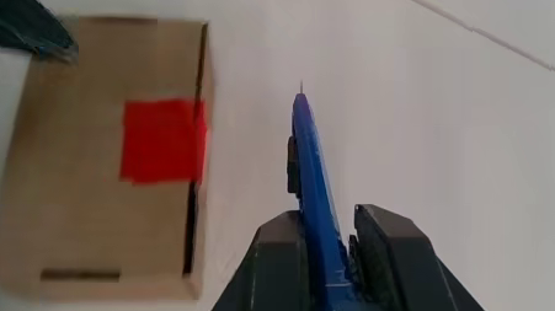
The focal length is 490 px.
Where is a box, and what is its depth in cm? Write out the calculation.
Location: (102, 185)
Opposite edges: (8, 154), (205, 165)
Size in pixels = sqrt((205 - 8)^2 + (165 - 154)^2) = 197 px
True size ≈ 9.4 cm
Distance = focal length * true size / size in pixels = 490 * 9.4 / 197 = 23.4 cm
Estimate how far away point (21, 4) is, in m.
0.200
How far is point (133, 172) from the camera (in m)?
0.241
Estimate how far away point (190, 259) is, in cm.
22.8
